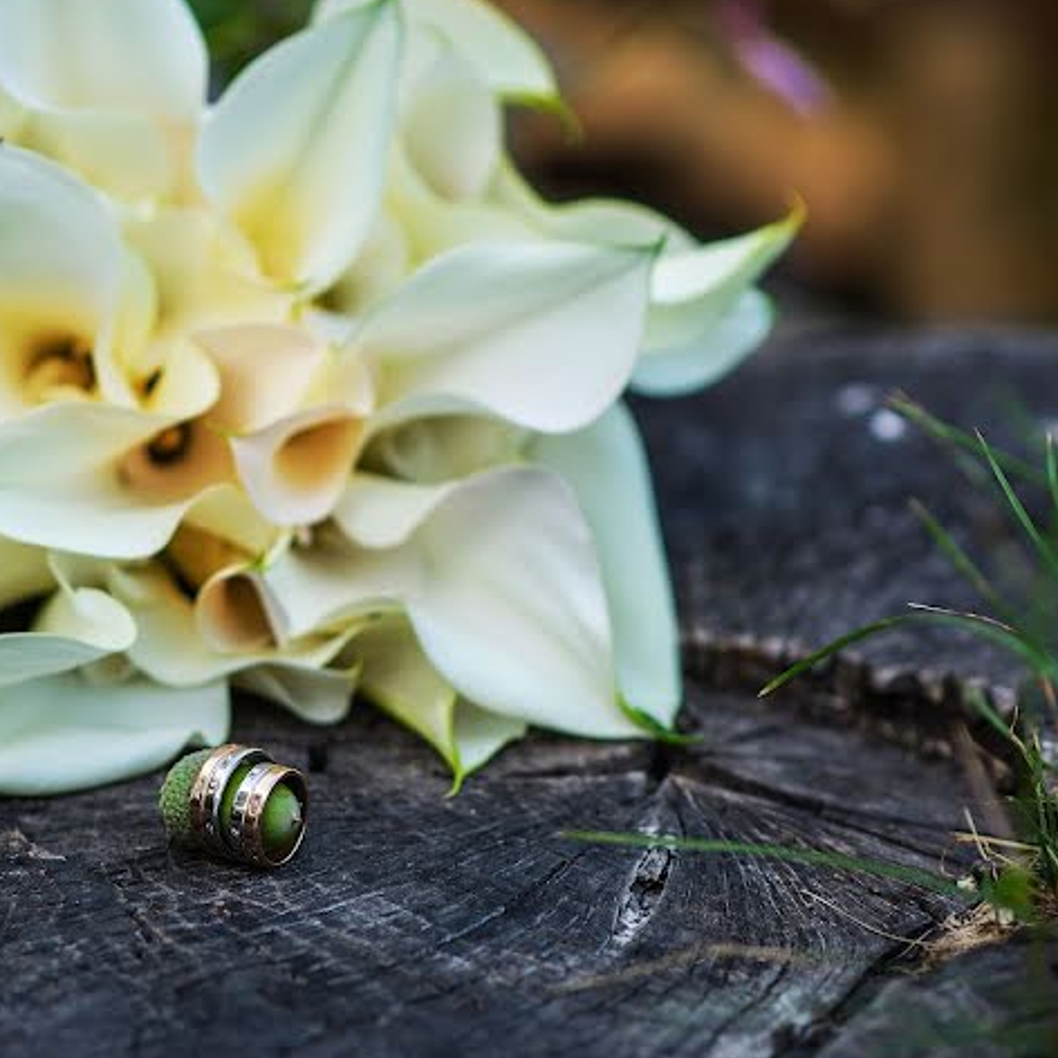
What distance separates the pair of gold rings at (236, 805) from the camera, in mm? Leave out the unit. 614
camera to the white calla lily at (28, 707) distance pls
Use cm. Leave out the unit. 66.5
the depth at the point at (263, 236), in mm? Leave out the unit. 694
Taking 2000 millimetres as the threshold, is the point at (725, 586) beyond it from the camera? No
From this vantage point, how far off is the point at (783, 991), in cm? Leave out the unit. 57.6
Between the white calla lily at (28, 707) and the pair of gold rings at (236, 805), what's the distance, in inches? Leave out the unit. 2.7
